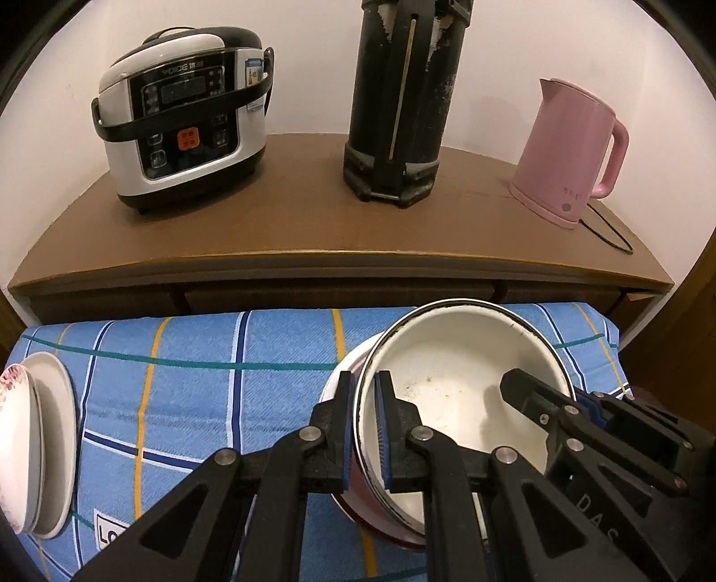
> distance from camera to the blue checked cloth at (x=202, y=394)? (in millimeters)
around 168 millimeters
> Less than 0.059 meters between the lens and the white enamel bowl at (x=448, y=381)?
no
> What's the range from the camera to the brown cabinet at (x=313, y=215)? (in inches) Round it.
around 10 inches
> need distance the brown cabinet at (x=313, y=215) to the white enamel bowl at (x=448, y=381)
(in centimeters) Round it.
around 19 centimeters
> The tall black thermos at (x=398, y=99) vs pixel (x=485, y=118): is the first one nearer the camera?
yes
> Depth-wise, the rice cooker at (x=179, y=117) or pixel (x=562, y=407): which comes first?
pixel (x=562, y=407)
